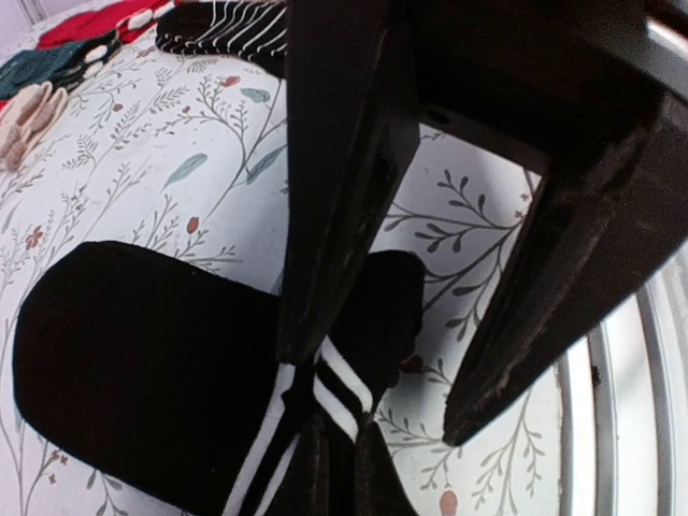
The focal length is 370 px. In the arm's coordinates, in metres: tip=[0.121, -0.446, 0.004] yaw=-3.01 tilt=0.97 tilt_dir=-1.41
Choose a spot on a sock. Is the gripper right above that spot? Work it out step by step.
Sock: pixel (247, 31)
Spot straight below the gripper: (341, 438)
Error right in the picture ≈ -0.064 m
Error up in the picture ≈ 0.236 m
Picture right, in the arm's axes = (cos(yaw), sin(yaw)) = (cos(-3.01), sin(-3.01)) = (-0.991, -0.131)
Picture up, in the arm's axes = (-sin(yaw), cos(yaw)) = (0.131, -0.991)
Move = error right * picture right + error up * picture up = -0.064 * (-0.991, -0.131) + 0.236 * (0.131, -0.991) = (0.094, -0.225) m
Target = tip + move = (0.121, -0.446) + (0.094, -0.225) = (0.215, -0.671) m
Distance to move = sqrt(0.094^2 + (-0.225)^2) = 0.244 m
Lined up (within 0.02 m)? 0.244 >= 0.02, so no
